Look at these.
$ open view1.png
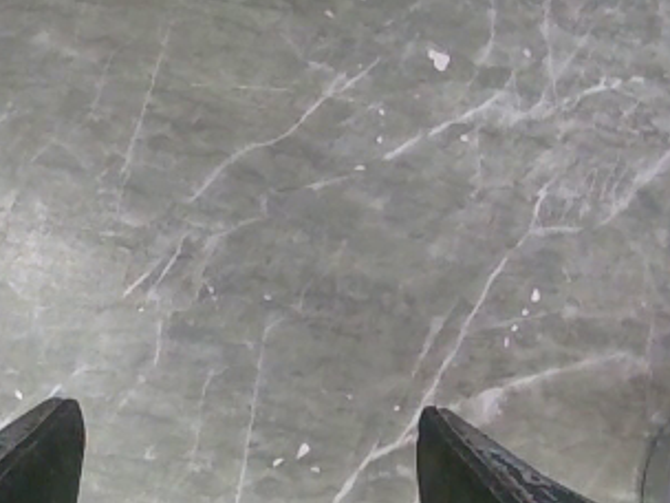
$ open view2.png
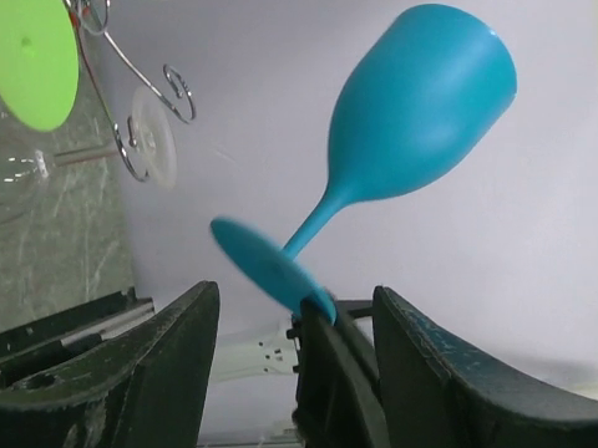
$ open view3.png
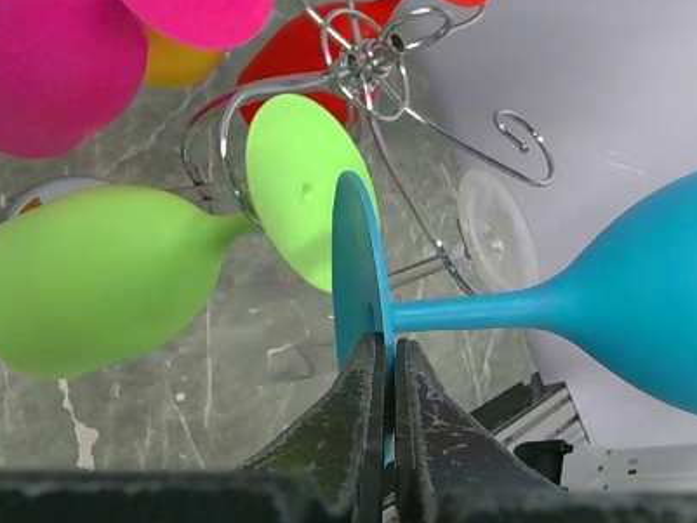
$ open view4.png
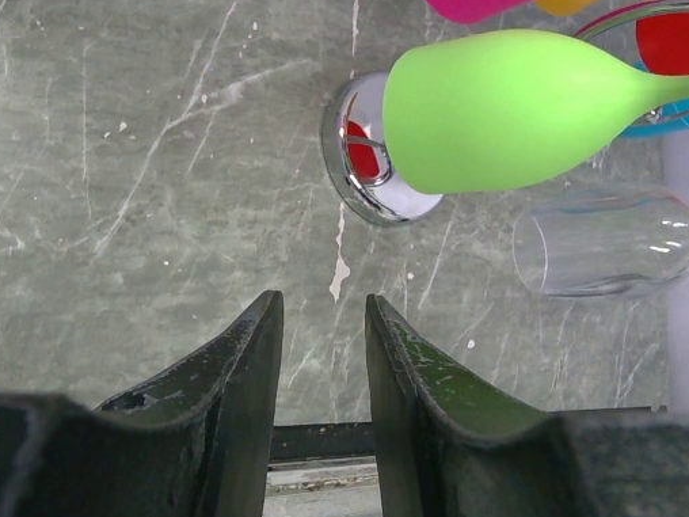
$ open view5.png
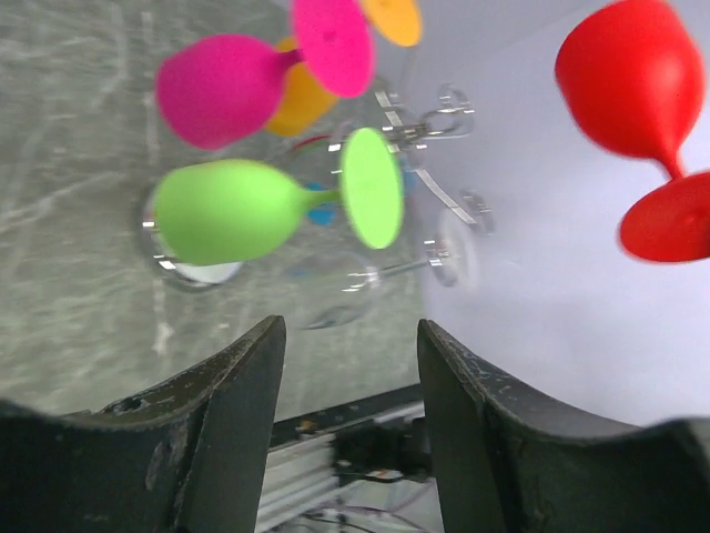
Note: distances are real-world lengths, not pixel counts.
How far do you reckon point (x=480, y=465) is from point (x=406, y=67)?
Close to 1.045m.

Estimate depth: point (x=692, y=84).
I'd estimate 0.250m.

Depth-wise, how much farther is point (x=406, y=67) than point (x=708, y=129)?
Approximately 0.291m.

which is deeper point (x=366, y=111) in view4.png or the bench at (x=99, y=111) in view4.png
Point (x=366, y=111) in view4.png, it's more distant.

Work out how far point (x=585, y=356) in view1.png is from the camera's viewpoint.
About 0.435m.

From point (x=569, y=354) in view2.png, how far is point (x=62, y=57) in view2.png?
Roughly 0.931m.

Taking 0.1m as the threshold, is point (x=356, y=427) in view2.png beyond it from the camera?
yes

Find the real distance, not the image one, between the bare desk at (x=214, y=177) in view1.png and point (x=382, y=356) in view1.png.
About 0.116m.

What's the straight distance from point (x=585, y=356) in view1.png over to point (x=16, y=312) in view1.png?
Estimated: 0.272m.

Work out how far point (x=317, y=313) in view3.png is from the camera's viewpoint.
Looks like 0.680m.

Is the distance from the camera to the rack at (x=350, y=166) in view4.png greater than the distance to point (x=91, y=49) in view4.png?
yes

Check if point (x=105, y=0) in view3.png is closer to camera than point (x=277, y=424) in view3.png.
yes

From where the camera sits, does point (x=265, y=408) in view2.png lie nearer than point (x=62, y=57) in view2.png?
no

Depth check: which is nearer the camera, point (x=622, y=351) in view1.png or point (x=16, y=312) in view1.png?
Point (x=16, y=312) in view1.png is in front.

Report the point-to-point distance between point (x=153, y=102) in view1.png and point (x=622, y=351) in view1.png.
0.263m

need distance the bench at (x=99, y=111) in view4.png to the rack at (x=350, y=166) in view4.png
~0.201m

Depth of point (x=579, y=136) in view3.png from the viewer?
Maybe 0.861m.

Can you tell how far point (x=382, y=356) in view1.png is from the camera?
Estimated at 0.404m.

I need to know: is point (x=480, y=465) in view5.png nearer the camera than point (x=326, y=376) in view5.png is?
yes

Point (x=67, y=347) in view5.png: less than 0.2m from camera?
no

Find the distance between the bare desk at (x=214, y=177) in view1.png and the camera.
I'd say 0.410m.

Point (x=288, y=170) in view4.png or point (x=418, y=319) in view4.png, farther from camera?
That would be point (x=418, y=319) in view4.png.

